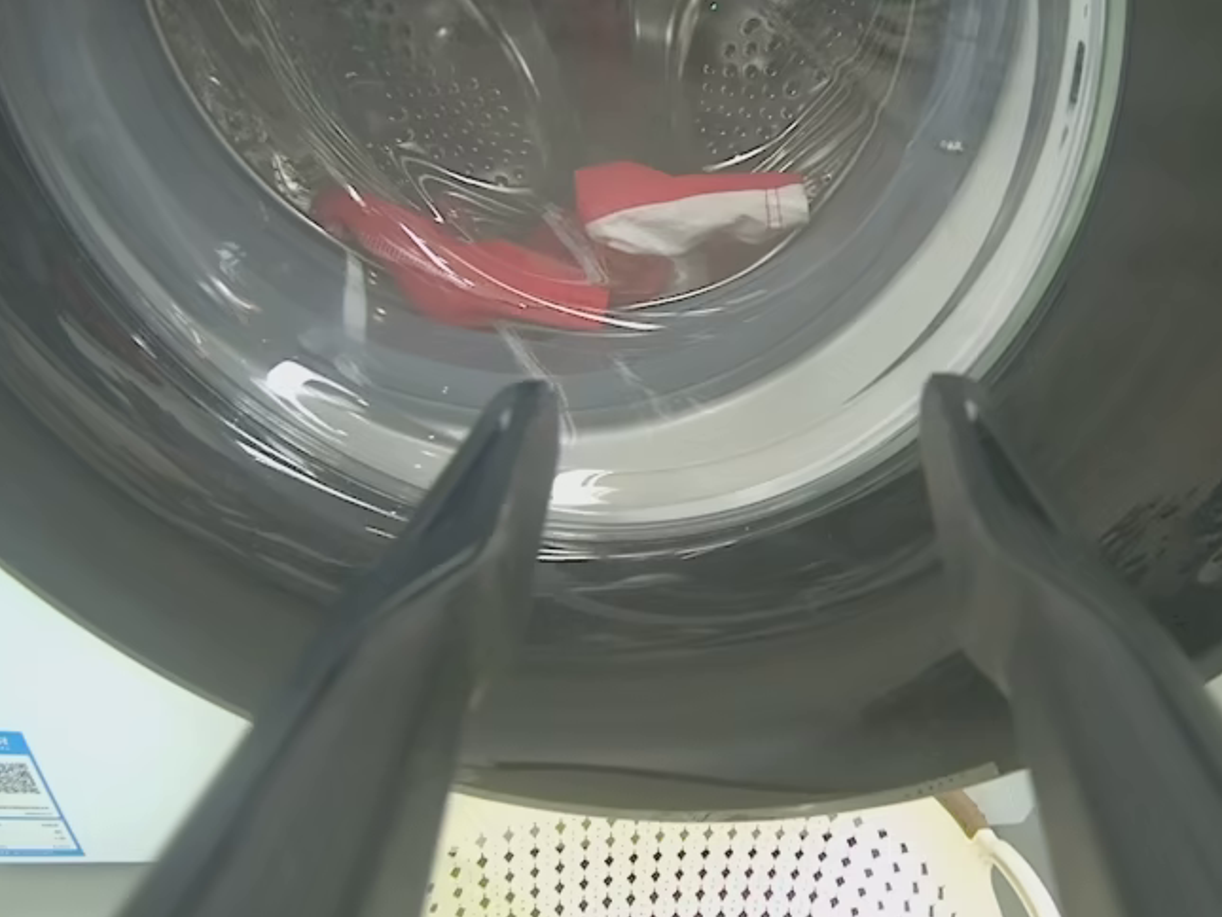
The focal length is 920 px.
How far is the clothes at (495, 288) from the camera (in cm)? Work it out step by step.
True size ~ 11.2 cm
Edges: (351, 240), (603, 324)
Apparent size = sqrt((603 - 351)**2 + (324 - 240)**2) = 266 px
Depth = focal length * true size / apparent size = 920 * 11.2 / 266 = 38.7 cm
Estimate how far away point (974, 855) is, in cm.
42.1
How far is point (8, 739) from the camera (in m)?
0.417
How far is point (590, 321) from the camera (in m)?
0.406
